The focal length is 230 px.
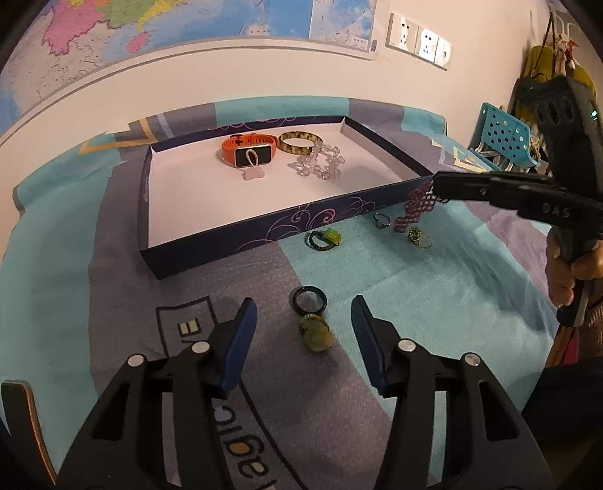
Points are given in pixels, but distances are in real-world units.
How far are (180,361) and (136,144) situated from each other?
35.6cm

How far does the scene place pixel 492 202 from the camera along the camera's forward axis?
11.8 centimetres

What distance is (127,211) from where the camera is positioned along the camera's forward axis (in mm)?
182

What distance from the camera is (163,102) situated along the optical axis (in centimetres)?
26.1

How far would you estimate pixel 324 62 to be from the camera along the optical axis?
324mm

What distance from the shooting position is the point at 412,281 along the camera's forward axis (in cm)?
16.9

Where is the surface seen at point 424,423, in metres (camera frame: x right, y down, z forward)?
(0.032, 0.047, 0.040)

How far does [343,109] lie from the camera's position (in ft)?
1.291

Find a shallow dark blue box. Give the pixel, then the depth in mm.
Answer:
(241, 241), 161 mm

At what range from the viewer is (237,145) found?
0.273 meters

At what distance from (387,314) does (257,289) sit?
0.092 m

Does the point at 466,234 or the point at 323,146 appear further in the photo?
the point at 323,146

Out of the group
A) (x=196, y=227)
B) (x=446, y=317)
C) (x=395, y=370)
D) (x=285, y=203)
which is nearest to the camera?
(x=395, y=370)

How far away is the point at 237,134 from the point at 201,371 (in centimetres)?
27.7

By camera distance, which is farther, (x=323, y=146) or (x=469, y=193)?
(x=323, y=146)

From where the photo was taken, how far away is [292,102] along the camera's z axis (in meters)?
0.348

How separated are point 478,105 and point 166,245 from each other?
3.295 ft

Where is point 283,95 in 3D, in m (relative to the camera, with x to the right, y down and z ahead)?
(-0.035, -0.261, 0.347)
